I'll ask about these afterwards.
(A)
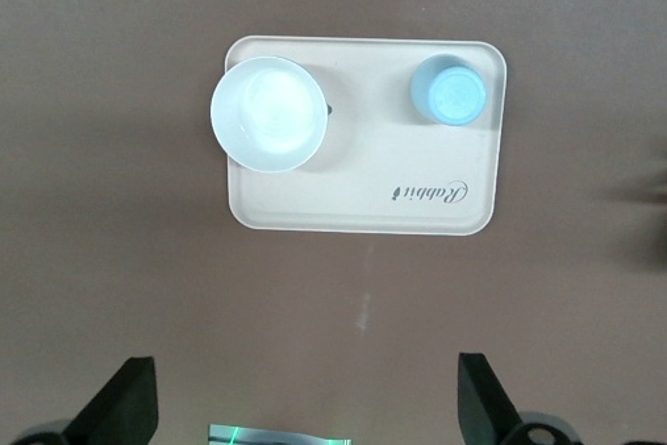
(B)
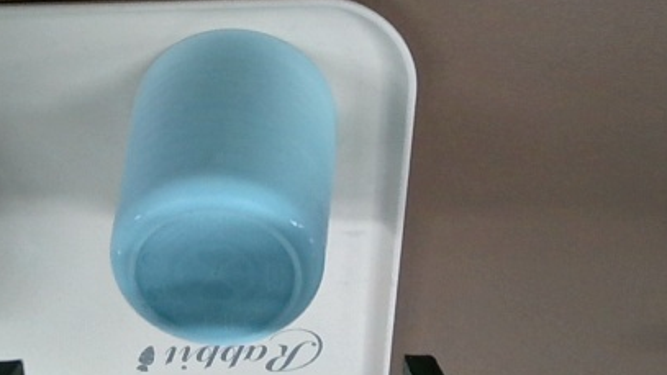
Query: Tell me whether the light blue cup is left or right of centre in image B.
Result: left
